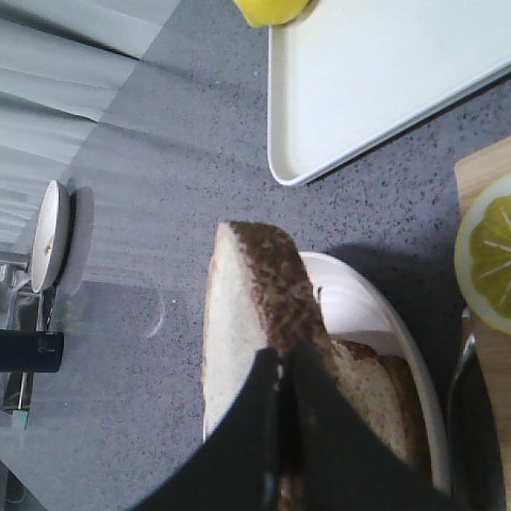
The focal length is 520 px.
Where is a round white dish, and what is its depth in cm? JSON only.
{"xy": [53, 215], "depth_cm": 105.1}
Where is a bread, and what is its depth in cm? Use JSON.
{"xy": [261, 303], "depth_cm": 13.5}
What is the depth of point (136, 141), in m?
0.703
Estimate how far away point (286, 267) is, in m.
0.141
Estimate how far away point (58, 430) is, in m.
0.824
